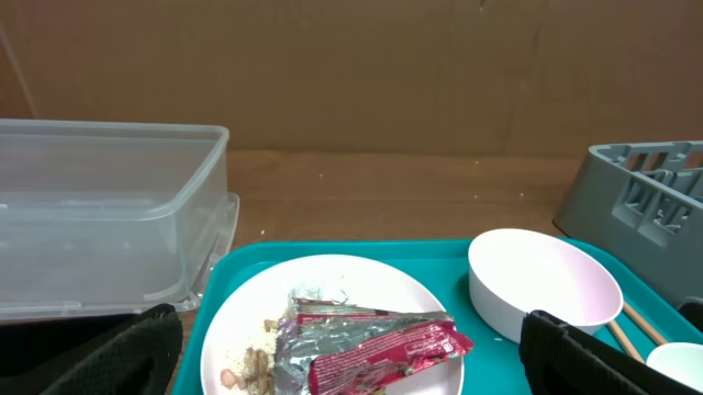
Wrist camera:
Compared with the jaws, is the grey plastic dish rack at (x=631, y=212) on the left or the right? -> right
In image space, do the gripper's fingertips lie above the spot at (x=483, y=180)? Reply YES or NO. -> NO.
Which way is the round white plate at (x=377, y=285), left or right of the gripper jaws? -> right
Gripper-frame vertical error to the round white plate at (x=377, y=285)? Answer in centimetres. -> down 14.2
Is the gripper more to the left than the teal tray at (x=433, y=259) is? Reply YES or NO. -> YES.
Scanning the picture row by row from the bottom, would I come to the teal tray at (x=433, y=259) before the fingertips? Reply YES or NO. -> NO.
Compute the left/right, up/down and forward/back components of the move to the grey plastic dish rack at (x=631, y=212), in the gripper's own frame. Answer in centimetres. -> right 28.4, then down 9.9, then forward 24.8
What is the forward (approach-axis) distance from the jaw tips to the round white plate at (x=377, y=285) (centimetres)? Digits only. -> 18.6
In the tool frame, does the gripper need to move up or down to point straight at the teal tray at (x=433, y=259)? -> down
